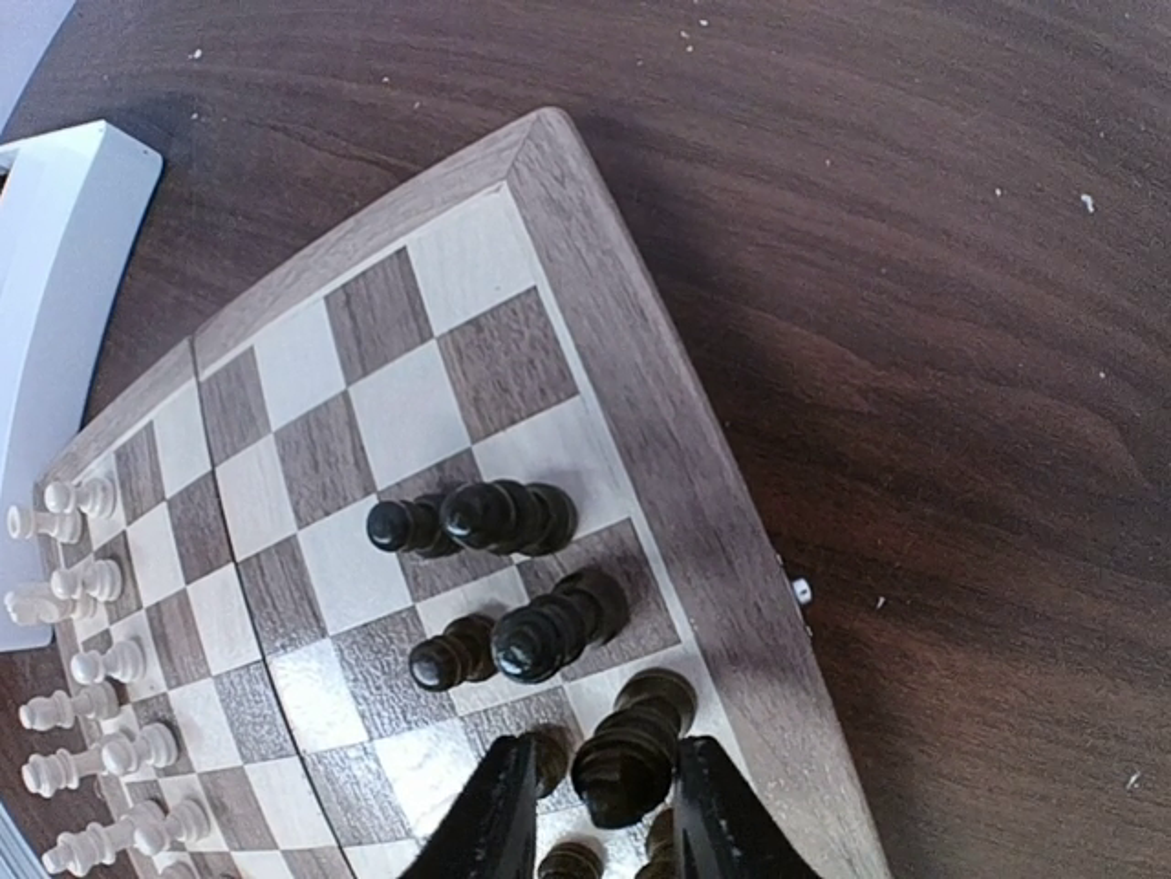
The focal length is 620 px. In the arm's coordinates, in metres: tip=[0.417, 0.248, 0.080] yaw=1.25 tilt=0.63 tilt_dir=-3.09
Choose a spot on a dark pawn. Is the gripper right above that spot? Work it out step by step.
Dark pawn: pixel (546, 632)
Where the gripper would land: (604, 768)
Gap right in the picture ~ -0.007 m
Gap up in the picture ~ 0.024 m
Picture right, in the arm's axes = (cos(yaw), sin(yaw)) = (cos(1.25), sin(1.25)) = (0.315, 0.949)
Picture up, in the arm's axes = (-sin(yaw), cos(yaw)) = (-0.949, 0.315)
Move = gap right * picture right + gap up * picture up = -0.007 * (0.315, 0.949) + 0.024 * (-0.949, 0.315) = (-0.025, 0.001) m
Goal = tip + move = (0.417, 0.248) + (-0.025, 0.001) = (0.392, 0.249) m
Distance to move = sqrt((-0.025)**2 + 0.001**2) = 0.025 m
Lined up (within 0.02 m)? 0.025 >= 0.02, so no
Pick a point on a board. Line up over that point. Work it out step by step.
Board: pixel (478, 330)
Where the gripper would land: (604, 768)
Gap right in the picture ~ -0.041 m
Gap up in the picture ~ 0.091 m
Picture right, in the arm's axes = (cos(yaw), sin(yaw)) = (cos(1.25), sin(1.25)) = (0.315, 0.949)
Picture up, in the arm's axes = (-sin(yaw), cos(yaw)) = (-0.949, 0.315)
Move = gap right * picture right + gap up * picture up = -0.041 * (0.315, 0.949) + 0.091 * (-0.949, 0.315) = (-0.099, -0.010) m
Goal = tip + move = (0.417, 0.248) + (-0.099, -0.010) = (0.318, 0.238) m
Distance to move = sqrt((-0.099)**2 + (-0.010)**2) = 0.100 m
Lined up already (within 0.02 m)? 0.100 >= 0.02, so no
